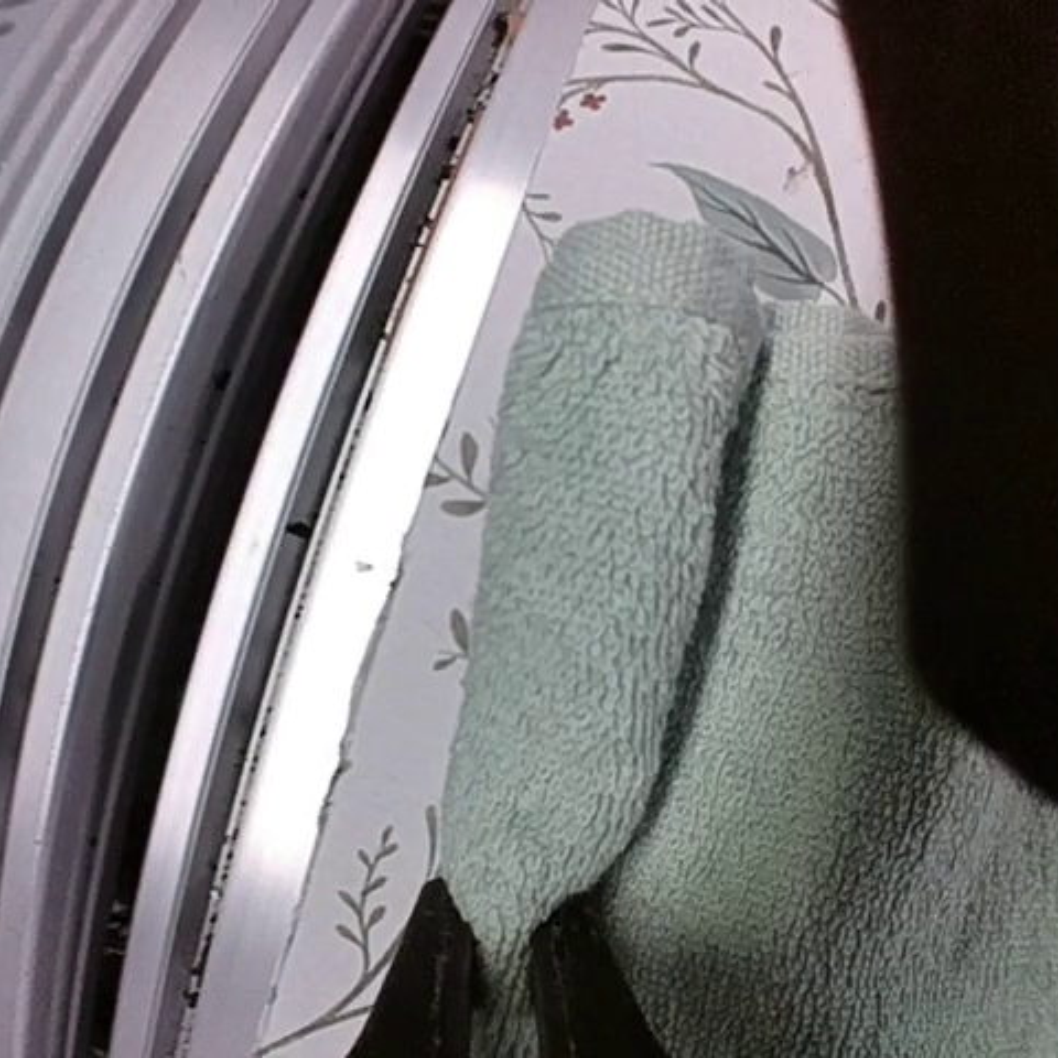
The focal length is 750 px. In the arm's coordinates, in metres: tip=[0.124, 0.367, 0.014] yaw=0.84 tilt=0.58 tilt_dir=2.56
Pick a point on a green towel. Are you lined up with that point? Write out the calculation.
Green towel: at (699, 737)
Spot straight below the gripper: (505, 908)
Error right in the image ≈ 0.026 m
Error up in the image ≈ 0.023 m
Image right, in the arm's axes = (cos(yaw), sin(yaw)) = (cos(0.84), sin(0.84)) = (0.667, 0.745)
Image up, in the arm's axes = (-sin(yaw), cos(yaw)) = (-0.745, 0.667)
Move = error right × image right + error up × image up = 0.026 × (0.667, 0.745) + 0.023 × (-0.745, 0.667) = (0.000, 0.035) m
Goal = tip + move = (0.124, 0.367) + (0.000, 0.035) = (0.124, 0.402) m
Length of the move = √(0.000² + 0.035²) = 0.035 m
Lined up (within 0.02 m)? 0.035 ≥ 0.02, so no
